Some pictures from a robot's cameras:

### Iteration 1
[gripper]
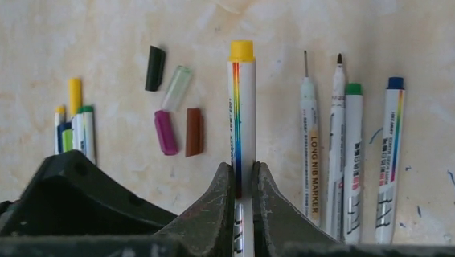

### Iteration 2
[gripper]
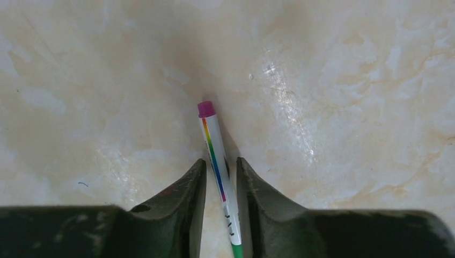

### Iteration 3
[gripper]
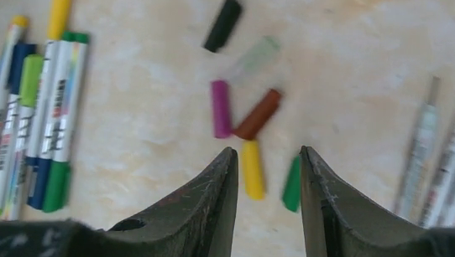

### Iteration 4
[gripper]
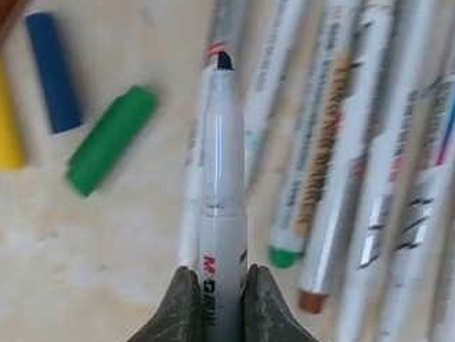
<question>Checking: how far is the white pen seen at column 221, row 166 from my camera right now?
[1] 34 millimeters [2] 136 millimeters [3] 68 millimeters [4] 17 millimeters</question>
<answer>2</answer>
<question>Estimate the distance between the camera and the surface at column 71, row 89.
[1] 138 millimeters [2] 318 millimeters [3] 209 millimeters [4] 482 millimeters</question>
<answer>3</answer>
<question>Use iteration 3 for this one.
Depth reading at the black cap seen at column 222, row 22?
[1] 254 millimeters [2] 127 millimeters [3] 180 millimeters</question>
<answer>1</answer>
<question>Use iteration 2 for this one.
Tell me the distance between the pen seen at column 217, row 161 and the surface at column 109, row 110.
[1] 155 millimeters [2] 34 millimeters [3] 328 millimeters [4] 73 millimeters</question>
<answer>4</answer>
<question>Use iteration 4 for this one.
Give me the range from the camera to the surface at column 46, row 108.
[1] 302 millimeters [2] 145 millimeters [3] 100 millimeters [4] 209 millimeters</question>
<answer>4</answer>
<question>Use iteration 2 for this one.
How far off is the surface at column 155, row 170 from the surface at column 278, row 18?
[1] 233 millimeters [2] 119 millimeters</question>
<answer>2</answer>
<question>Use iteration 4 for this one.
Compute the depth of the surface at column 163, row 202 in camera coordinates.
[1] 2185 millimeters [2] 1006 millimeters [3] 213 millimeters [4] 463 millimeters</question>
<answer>3</answer>
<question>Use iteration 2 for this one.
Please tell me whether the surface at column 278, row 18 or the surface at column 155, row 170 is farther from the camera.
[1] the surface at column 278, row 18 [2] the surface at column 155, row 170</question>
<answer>2</answer>
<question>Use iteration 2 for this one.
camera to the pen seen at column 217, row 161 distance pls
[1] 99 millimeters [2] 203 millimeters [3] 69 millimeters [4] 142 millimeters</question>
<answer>4</answer>
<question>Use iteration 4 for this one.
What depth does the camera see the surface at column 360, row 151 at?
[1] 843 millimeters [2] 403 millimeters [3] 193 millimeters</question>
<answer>3</answer>
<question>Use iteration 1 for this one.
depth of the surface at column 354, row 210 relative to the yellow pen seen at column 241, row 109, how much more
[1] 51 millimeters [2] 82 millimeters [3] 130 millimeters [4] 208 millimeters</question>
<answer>2</answer>
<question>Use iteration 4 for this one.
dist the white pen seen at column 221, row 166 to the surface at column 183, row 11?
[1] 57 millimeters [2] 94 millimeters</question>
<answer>2</answer>
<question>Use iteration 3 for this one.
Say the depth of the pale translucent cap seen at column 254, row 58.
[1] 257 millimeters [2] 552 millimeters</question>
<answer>1</answer>
